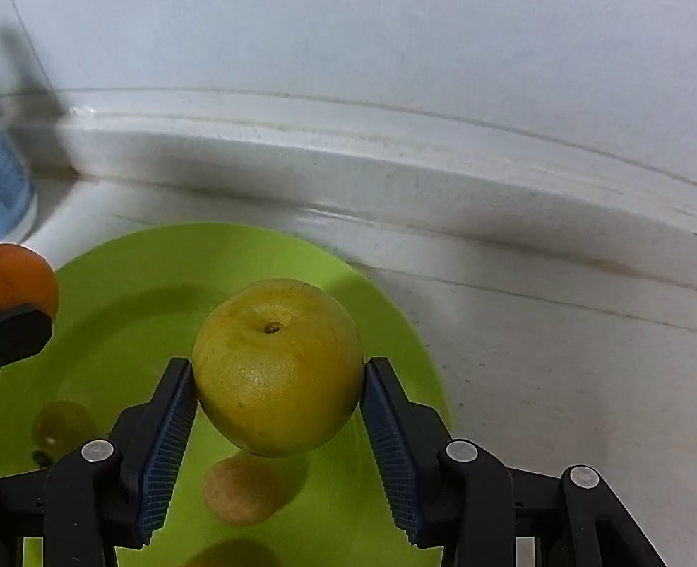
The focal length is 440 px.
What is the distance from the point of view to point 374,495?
0.149m

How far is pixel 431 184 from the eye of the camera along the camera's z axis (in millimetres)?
204

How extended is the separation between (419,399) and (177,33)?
0.637 feet

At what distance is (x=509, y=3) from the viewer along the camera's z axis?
134 millimetres

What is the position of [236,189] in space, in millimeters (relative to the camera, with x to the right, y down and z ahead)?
(-63, -53, 236)

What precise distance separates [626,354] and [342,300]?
0.503 ft

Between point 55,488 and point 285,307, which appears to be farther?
point 285,307

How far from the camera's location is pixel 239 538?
144 millimetres

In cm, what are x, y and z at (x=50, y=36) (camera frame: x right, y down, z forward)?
(-16.3, -13.9, 17.2)

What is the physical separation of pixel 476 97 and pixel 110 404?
212 millimetres

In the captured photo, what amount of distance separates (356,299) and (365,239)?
52mm

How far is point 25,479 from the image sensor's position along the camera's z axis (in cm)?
6.2

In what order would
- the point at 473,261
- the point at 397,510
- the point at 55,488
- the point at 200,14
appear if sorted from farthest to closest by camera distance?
the point at 473,261, the point at 200,14, the point at 397,510, the point at 55,488

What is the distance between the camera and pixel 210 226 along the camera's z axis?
0.202 meters

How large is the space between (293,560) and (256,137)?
0.628 feet

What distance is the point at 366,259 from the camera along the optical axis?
22.0cm

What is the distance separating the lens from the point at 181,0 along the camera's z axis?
0.154 m

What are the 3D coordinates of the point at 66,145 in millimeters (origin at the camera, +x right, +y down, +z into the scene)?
(-183, -89, 231)

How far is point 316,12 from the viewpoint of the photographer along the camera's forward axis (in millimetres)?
154

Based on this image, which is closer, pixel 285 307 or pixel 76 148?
pixel 285 307

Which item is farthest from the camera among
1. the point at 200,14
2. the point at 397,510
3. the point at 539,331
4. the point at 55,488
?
the point at 539,331

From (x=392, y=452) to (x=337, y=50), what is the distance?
158 millimetres
